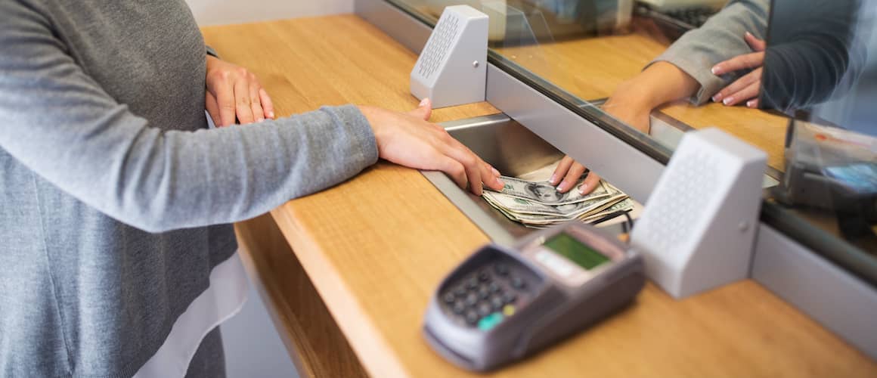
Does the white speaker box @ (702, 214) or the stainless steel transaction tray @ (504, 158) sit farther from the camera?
The stainless steel transaction tray, by depth.
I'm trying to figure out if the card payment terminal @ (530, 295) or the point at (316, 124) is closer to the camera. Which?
The card payment terminal @ (530, 295) is the nearer one.
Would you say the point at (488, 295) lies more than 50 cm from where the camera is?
yes
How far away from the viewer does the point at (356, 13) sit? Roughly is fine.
156 cm, roughly.
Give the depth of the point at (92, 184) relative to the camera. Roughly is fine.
Maybe 84 cm.
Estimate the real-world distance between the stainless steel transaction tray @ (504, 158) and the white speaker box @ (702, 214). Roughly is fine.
About 39 cm.
